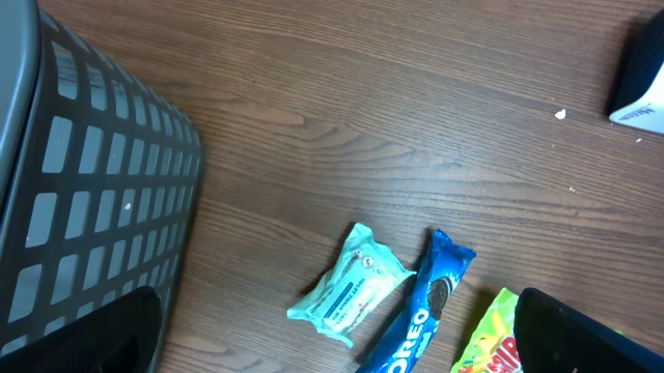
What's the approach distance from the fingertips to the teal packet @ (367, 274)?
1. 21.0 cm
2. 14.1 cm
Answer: 1.
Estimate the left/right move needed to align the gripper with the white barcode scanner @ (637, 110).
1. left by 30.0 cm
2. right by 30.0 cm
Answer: 2.
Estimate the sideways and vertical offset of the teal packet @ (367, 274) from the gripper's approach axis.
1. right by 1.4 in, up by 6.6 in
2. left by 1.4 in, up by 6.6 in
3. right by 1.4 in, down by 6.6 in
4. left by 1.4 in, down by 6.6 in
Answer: 3.
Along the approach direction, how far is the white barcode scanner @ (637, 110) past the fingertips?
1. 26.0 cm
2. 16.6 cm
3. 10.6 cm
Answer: 1.
